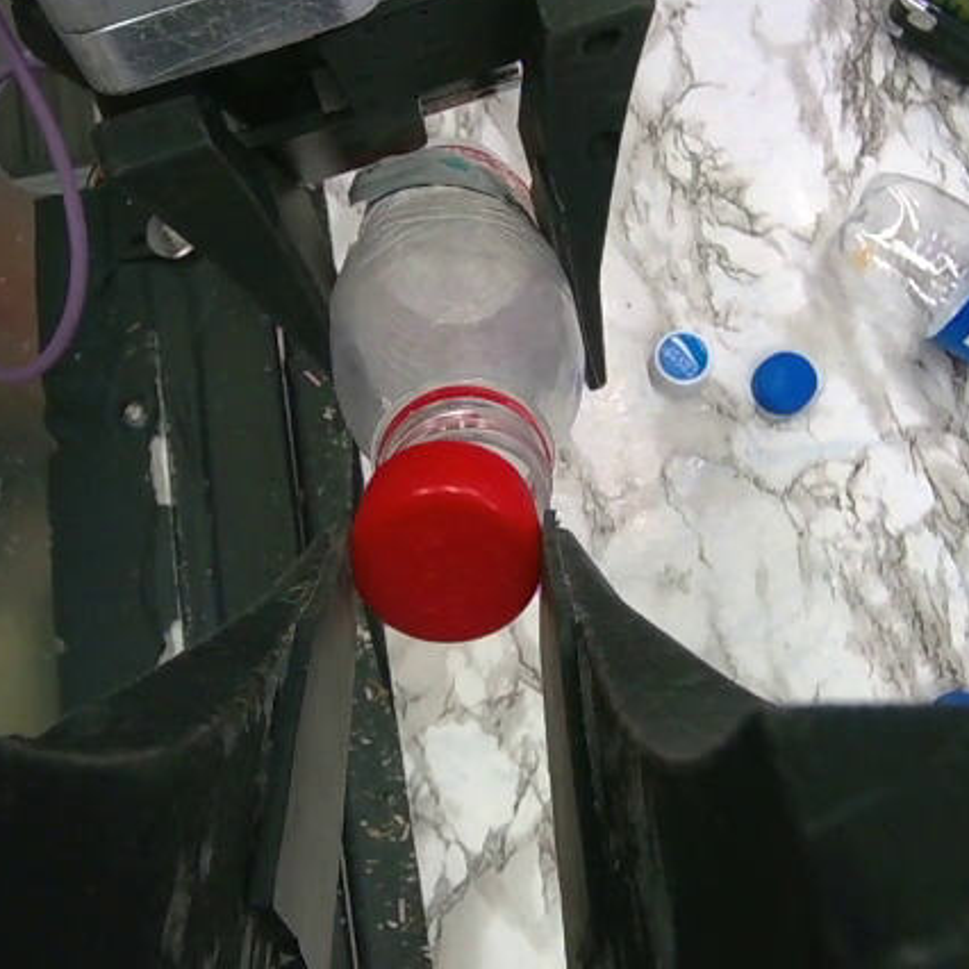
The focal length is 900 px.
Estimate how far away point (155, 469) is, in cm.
45.2
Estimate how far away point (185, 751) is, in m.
0.062
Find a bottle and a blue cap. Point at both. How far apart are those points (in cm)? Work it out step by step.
Bottle: pixel (453, 321), depth ≈ 18.1 cm
Blue cap: pixel (783, 383), depth ≈ 43.9 cm
Difference across the image ≈ 15.2 cm
Depth difference = 43.9 - 18.1 = 25.8 cm
Straight-line distance = √(difference across the image² + depth difference²) = √(15.2² + 25.8²) = 29.9 cm
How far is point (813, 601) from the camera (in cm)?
42.5
